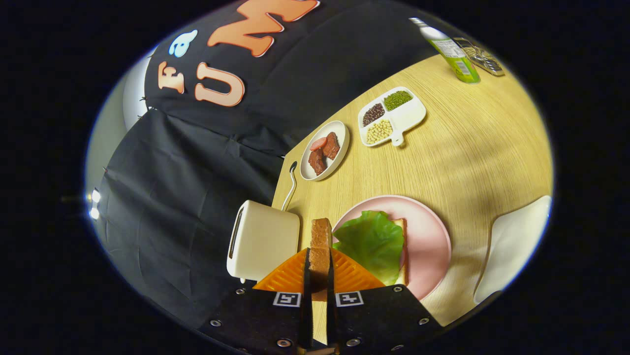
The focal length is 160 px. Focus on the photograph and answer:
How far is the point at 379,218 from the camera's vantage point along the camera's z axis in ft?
0.649

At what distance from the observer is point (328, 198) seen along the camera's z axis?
36.3 centimetres

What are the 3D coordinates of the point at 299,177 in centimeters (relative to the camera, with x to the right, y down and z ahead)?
(-6.8, -2.6, 54.5)

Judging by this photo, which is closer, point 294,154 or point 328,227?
point 328,227

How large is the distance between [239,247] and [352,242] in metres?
0.220

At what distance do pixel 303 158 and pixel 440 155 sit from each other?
0.409 metres

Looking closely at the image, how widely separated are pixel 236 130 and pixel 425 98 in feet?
3.316

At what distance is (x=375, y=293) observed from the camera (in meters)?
0.063

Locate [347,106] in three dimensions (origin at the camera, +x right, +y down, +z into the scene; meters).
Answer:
(0.098, -0.309, 0.495)

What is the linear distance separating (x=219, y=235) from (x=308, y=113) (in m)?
0.915

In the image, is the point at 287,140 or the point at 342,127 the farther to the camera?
the point at 287,140

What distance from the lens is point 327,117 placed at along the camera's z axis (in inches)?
27.58

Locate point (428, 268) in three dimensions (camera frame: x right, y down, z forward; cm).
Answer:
(12.7, 11.3, 13.0)

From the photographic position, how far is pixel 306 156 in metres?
0.523

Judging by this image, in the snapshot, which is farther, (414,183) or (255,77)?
(255,77)

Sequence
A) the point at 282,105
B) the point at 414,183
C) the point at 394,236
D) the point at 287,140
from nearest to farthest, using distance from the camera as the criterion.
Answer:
the point at 394,236
the point at 414,183
the point at 282,105
the point at 287,140

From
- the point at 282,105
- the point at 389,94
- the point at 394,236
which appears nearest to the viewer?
the point at 394,236

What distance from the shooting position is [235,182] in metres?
0.948

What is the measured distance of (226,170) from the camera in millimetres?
922

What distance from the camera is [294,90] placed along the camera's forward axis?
56.2 cm

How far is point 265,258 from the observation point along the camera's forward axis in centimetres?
29.5

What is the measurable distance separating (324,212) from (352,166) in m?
0.131

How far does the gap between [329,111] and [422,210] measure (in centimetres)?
64.9
